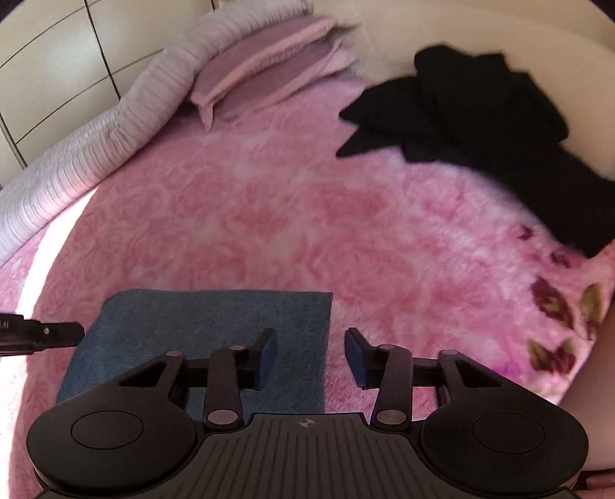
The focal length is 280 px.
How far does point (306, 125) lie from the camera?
52.4cm

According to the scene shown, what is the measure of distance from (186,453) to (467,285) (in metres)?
0.263

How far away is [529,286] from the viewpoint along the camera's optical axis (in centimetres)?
21.3

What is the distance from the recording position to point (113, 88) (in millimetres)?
1280

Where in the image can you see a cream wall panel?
(50, 77)

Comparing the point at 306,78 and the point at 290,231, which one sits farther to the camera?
the point at 306,78

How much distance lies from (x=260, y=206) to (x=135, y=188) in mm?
318

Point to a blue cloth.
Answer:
(215,329)

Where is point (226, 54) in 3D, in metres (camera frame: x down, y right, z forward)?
(-0.502, -0.183, 0.528)

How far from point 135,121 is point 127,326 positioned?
57.0cm

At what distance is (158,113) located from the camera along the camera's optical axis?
554 millimetres

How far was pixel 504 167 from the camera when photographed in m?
0.280

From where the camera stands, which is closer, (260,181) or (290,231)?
(290,231)

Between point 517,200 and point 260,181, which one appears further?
point 260,181

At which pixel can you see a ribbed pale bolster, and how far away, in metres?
(96,141), 0.523 metres

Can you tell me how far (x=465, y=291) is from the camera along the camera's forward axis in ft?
0.759

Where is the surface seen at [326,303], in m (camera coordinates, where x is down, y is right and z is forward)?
(0.028, 0.016, 0.195)

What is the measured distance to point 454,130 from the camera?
0.314m

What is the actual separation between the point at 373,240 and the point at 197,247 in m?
0.221

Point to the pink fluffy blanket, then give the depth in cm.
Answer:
(288,214), 35.8 cm

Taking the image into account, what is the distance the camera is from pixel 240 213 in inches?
14.95
